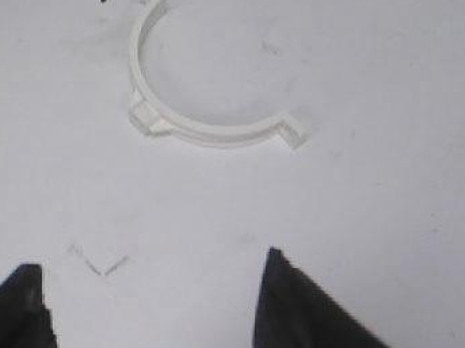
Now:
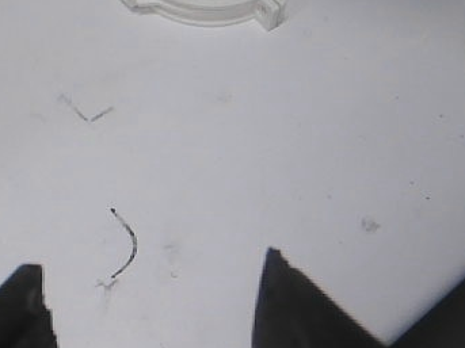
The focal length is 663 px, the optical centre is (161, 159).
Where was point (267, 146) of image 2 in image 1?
hidden
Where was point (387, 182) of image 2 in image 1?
[425, 335]
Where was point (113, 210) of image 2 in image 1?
out of view
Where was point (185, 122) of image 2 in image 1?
[206, 272]
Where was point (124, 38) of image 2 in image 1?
[135, 170]
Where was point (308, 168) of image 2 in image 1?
hidden
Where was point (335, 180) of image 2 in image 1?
hidden
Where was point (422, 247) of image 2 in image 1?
out of view
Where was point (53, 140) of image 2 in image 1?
[65, 302]
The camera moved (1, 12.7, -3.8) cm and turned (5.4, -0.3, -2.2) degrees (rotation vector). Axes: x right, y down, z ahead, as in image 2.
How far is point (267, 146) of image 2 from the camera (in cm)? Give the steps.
Same point in image 1: hidden, so can't triangulate
Estimated depth ≈ 41.1 cm
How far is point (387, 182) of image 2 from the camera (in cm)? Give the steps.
Same point in image 1: (425, 335)
Lens distortion: small
Corrected for the turn = (425, 335) rotated by (-5.4, 0.3, 2.2) degrees = (429, 415)
Shift in y = 415 − 182 = 233 px
Pixels from centre = 415 − 159 = 256 px
Depth = (focal length × move down − pixels from centre × move ahead) ÷ shift = (663 × 12.7 − 256 × (-3.8)) ÷ 233 = (8420.1 − (-972.8)) ÷ 233 = 9392.9 ÷ 233 = 40.3 cm
